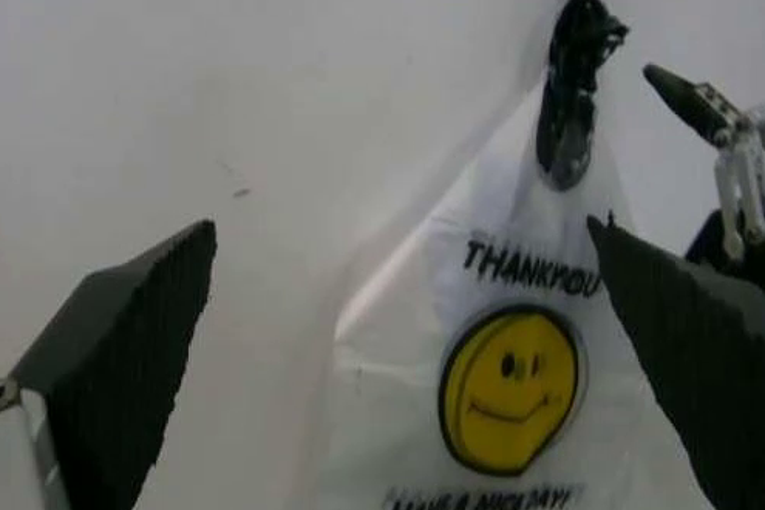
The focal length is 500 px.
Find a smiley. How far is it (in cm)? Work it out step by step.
Location: (512, 376)
Opposite edges: (448, 449), (566, 324)
Span in the image = sqrt((566 - 448)^2 + (449 - 324)^2) = 172 px
Real span ≈ 13.5 cm
Distance = focal length * real span / span in the image = 500 * 13.5 / 172 = 39.2 cm
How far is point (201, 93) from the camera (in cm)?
35.7
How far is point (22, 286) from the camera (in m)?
0.353
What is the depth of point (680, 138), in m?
0.469
